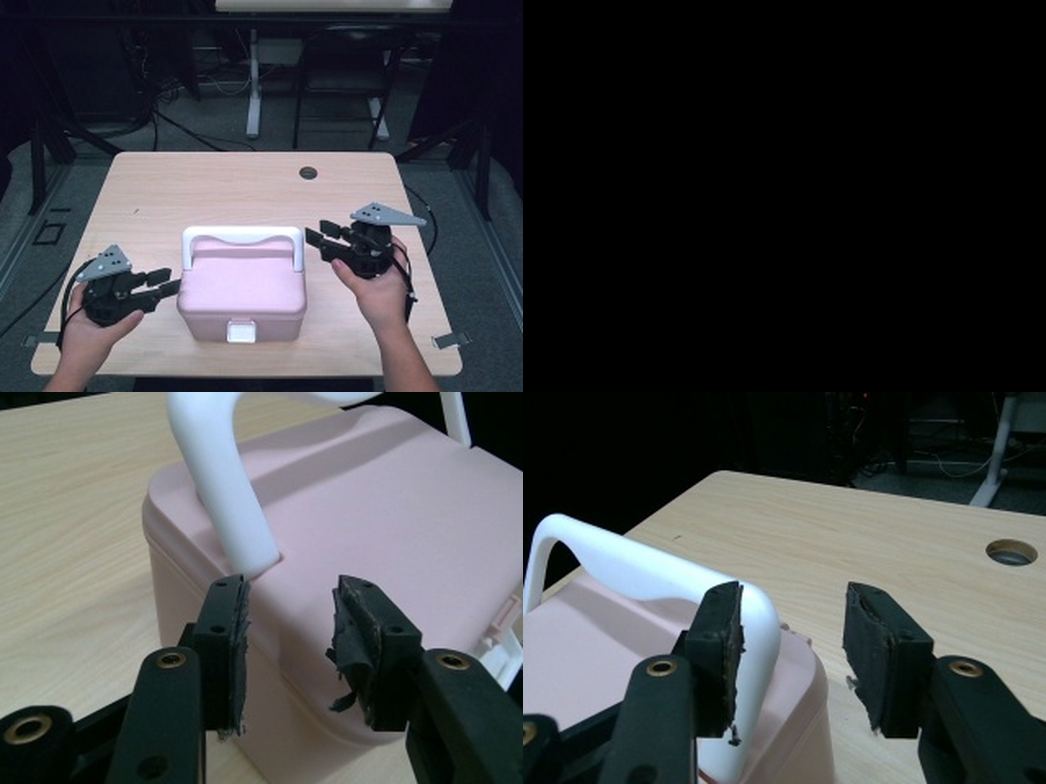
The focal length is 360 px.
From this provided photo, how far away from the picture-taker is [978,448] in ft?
6.194

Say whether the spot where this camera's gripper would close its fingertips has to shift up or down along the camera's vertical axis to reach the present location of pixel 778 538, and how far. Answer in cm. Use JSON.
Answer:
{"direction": "up", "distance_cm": 7.8}

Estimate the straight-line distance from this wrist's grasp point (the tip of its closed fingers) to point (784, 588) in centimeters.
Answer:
32.0

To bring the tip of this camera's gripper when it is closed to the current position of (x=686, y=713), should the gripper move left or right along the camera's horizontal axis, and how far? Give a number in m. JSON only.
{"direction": "left", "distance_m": 0.018}

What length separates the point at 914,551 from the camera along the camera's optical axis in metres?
0.448

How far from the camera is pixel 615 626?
0.216 meters

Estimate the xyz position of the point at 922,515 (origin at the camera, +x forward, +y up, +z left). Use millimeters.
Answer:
(500, 100, -189)

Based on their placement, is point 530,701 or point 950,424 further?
point 950,424

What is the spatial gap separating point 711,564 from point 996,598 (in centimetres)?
34.1

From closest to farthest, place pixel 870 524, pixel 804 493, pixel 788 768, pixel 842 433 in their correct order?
pixel 788 768
pixel 870 524
pixel 804 493
pixel 842 433

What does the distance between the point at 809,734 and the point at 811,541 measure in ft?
1.133

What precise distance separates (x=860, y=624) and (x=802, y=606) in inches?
12.49

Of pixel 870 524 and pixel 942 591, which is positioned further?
pixel 870 524

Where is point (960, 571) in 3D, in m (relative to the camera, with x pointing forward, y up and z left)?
(0.411, 0.019, -0.197)

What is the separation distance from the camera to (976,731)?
0.174 ft

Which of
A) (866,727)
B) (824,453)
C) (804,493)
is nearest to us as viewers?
(866,727)

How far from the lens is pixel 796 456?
63.41 inches

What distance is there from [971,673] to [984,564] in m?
0.397

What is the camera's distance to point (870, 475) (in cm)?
188.9

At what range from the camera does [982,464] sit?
1.752 metres

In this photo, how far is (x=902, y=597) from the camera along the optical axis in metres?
0.395

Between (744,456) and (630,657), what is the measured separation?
166.8 cm

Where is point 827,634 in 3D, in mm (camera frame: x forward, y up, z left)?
(373, -48, -44)

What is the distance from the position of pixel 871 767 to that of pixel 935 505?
377mm

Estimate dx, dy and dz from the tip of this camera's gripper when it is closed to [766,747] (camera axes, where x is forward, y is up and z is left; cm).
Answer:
(3.8, -6.1, 1.0)

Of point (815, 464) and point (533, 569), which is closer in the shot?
point (533, 569)

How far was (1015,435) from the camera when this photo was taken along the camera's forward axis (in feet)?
5.780
